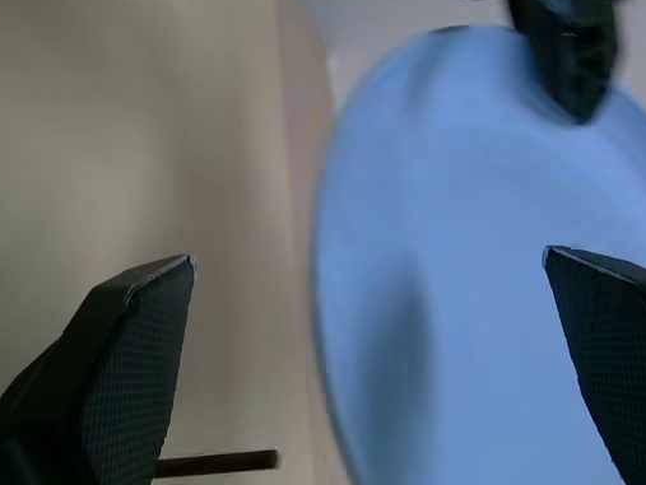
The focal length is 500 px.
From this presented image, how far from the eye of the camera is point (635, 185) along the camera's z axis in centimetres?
19.6

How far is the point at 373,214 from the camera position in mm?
128

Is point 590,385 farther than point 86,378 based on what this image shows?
Yes

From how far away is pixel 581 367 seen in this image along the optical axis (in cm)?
9.2

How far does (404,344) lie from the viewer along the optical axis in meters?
0.12

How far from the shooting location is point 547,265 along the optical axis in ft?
0.34

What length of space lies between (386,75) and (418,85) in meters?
0.01

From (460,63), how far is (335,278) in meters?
0.10

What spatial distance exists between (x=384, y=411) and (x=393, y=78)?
9.3cm

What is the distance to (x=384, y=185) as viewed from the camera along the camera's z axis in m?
0.13

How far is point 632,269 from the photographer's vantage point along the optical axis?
0.268ft

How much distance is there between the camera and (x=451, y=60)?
0.17 metres

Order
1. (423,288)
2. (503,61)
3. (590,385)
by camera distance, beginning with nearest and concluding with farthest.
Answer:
(590,385), (423,288), (503,61)

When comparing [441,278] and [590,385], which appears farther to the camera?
[441,278]

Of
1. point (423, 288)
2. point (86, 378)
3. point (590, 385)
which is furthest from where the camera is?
point (423, 288)

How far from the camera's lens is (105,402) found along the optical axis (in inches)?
2.49

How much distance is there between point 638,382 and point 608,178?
0.468ft

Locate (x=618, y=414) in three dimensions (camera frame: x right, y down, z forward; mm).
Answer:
(47, 27, 80)

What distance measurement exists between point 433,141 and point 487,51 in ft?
0.19

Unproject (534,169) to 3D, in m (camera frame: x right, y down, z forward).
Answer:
(0.075, -0.026, 0.178)

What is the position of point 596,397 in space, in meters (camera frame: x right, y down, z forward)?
(0.047, 0.027, 0.087)

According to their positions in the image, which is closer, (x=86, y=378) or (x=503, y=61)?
(x=86, y=378)

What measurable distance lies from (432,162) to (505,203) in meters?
0.03
